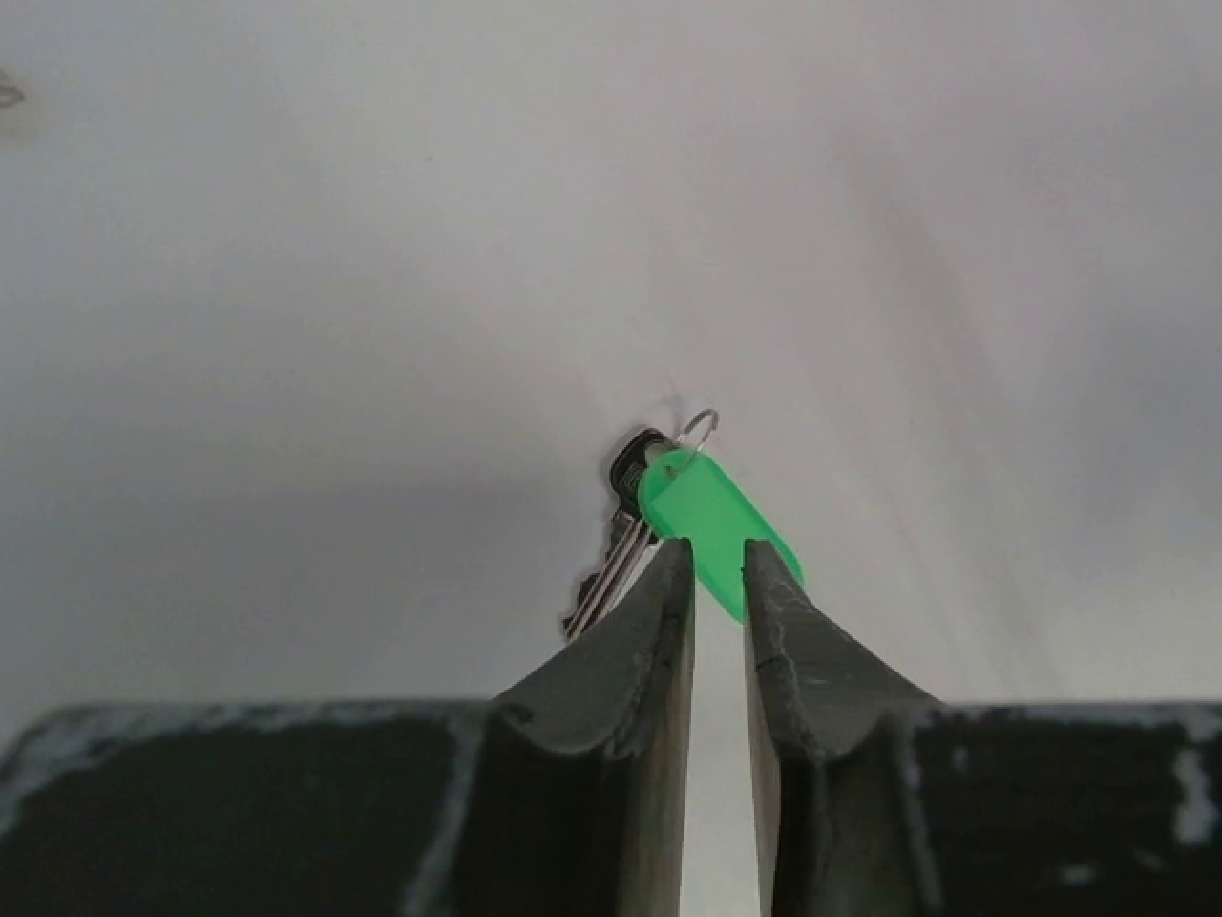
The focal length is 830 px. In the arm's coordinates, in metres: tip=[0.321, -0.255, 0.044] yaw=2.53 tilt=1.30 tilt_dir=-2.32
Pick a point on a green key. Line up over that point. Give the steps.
Green key: at (695, 507)
Going straight down, the gripper lands at: (642, 601)
Error right in the picture ≈ 0.011 m
Error up in the picture ≈ 0.022 m
Picture right, in the arm's axes = (cos(yaw), sin(yaw)) = (cos(2.53), sin(2.53)) = (-0.819, 0.574)
Picture up, in the arm's axes = (-sin(yaw), cos(yaw)) = (-0.574, -0.819)
Move = error right × picture right + error up × picture up = 0.011 × (-0.819, 0.574) + 0.022 × (-0.574, -0.819) = (-0.022, -0.012) m
Target = tip + move = (0.321, -0.255) + (-0.022, -0.012) = (0.299, -0.267) m
Distance to move = √((-0.022)² + (-0.012)²) = 0.025 m
Lined up before moving (within 0.02 m)? 0.025 ≥ 0.02, so no
